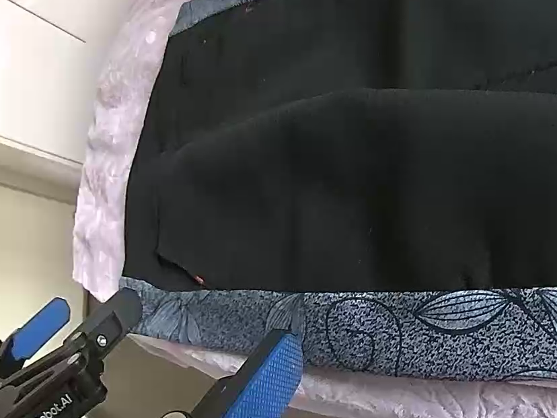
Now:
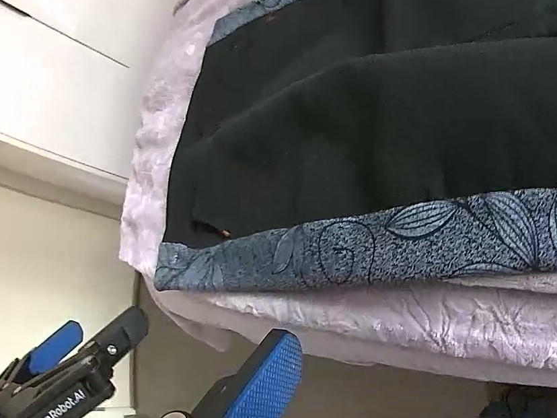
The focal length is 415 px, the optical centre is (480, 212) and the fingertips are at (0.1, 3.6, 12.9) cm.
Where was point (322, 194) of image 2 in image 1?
[327, 255]
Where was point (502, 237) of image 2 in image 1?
out of view
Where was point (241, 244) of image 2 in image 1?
[221, 300]
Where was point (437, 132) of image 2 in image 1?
[483, 206]
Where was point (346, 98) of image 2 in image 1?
[358, 141]
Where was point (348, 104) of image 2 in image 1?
[360, 149]
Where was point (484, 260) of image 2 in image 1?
[542, 366]
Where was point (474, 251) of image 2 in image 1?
[529, 355]
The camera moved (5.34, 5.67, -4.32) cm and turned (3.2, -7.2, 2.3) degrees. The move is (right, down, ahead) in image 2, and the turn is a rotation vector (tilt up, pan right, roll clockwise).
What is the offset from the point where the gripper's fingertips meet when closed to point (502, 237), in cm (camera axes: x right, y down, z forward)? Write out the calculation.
Match in image 1: out of view, so can't triangulate
Estimated depth ≈ 22.4 cm
Right of the camera = (x - centre x) · depth / focal length = (502 - 480) · 22.4 / 415 = 1.2 cm
Down from the camera = (y - centre y) · depth / focal length = (237 - 212) · 22.4 / 415 = 1.3 cm
From the fingertips = (right, down, depth) - fingertips = (1.2, 1.3, 22.4) - (0.1, 3.6, 12.9) = (1.1, -2.3, 9.5) cm
Is that point where the fingertips would close? no
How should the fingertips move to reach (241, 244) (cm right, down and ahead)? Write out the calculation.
Match in image 1: (221, 300)
Lens distortion: too large to triangulate
Estimated depth ≈ 30.7 cm
Right of the camera ≈ -20.2 cm
Down from the camera ≈ 2.7 cm
From the fingertips = (right, down, depth) - fingertips = (-20.2, 2.7, 30.7) - (0.1, 3.6, 12.9) = (-20.3, -0.9, 17.8) cm
Is that point where the fingertips would close? no
